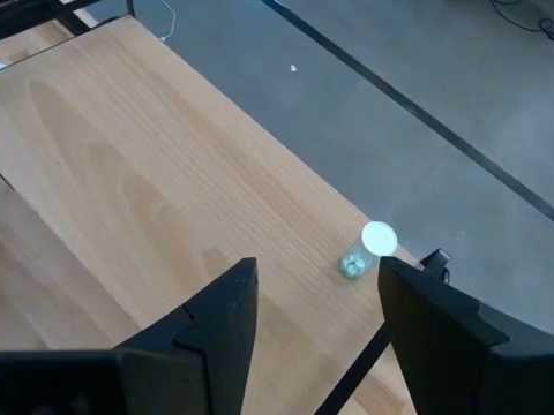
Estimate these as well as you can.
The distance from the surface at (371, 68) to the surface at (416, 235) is 0.9 metres.
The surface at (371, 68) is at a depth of 1.9 metres.
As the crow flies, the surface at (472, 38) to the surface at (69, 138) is 2.4 metres.
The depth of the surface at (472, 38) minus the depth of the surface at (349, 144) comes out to 0.5 metres.
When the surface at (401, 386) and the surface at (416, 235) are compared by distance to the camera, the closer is the surface at (401, 386).
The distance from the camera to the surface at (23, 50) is 0.5 metres.
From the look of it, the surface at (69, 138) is 0.3 metres from the camera.
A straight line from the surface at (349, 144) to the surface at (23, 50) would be 1.3 metres long.
